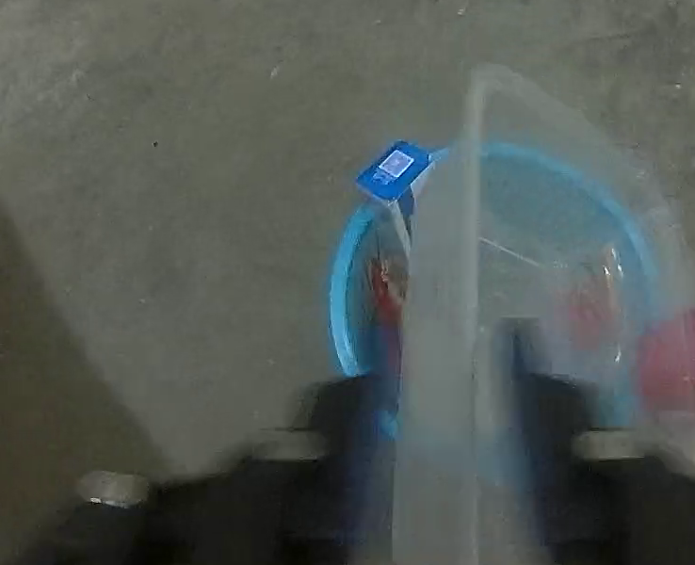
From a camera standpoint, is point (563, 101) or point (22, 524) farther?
point (563, 101)

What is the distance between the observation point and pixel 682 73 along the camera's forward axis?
72.0cm

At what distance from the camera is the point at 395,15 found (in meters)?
0.724

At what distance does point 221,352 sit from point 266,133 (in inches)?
10.27

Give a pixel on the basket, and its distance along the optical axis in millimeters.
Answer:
(346, 283), 409 millimeters

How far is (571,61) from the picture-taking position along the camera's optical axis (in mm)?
714

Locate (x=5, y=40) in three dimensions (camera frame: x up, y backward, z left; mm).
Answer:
(329, -710, 531)

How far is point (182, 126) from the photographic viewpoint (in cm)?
67.8

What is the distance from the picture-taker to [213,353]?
61.4 cm

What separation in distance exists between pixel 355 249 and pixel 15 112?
568 millimetres

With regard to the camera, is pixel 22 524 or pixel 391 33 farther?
pixel 391 33

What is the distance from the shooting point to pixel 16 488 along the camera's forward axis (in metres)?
0.570

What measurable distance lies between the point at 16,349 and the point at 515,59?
73.3 centimetres

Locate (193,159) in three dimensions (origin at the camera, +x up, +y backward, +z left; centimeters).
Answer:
(14.0, -66.7, 18.6)

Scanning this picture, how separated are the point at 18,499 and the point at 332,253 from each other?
0.480 metres

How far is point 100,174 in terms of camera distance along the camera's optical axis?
661mm

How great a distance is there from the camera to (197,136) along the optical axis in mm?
675

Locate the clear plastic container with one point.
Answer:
[525,256]
